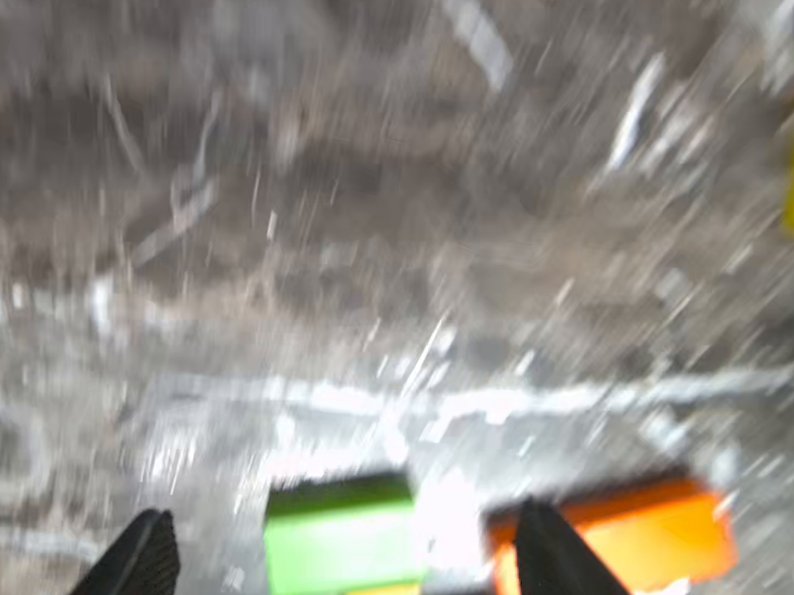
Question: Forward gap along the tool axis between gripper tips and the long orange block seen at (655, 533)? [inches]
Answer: Around 2.8 in.

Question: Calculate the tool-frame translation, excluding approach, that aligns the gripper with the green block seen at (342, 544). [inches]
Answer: Right by 0.1 in; down by 4.3 in.

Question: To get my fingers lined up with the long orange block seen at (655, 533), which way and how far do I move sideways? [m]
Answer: Right by 0.121 m.

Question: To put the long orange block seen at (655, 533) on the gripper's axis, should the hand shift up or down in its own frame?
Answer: Down.

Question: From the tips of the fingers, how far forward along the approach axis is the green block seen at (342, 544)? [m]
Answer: Around 0.071 m.

